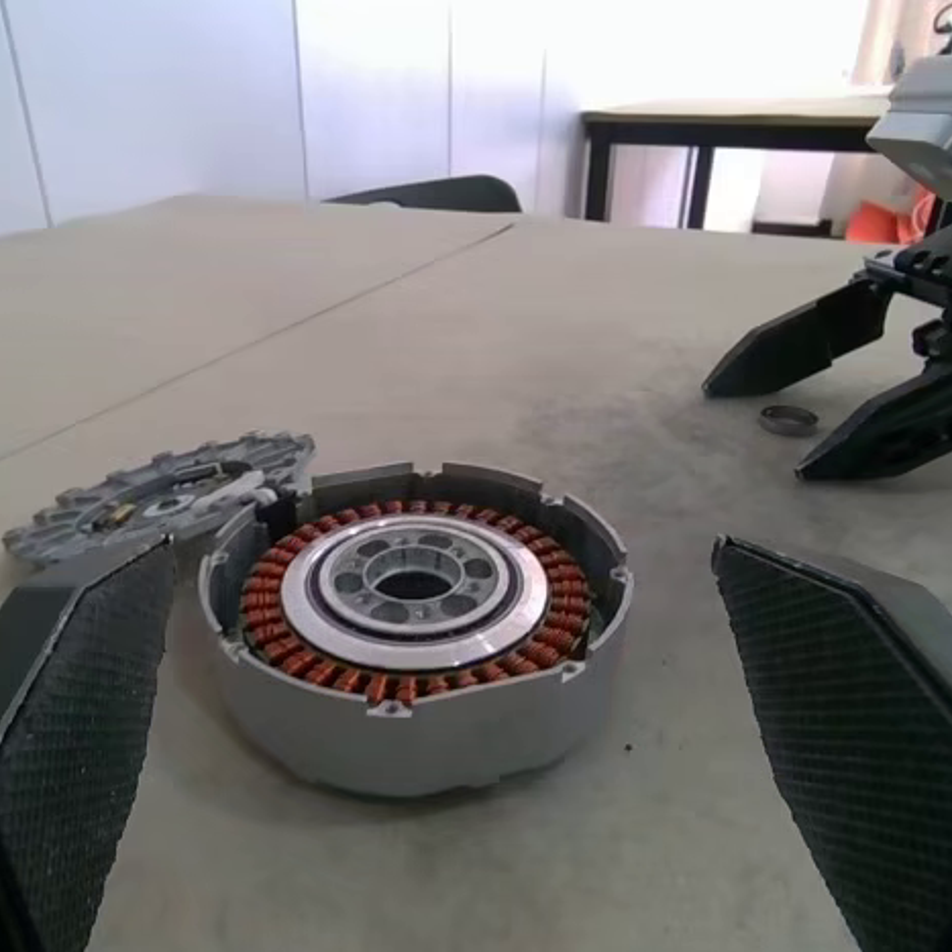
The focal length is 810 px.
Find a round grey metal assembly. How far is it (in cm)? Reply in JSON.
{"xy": [131, 494], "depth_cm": 24.0}
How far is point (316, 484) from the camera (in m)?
0.210
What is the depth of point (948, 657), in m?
0.067
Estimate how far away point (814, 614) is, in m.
0.081
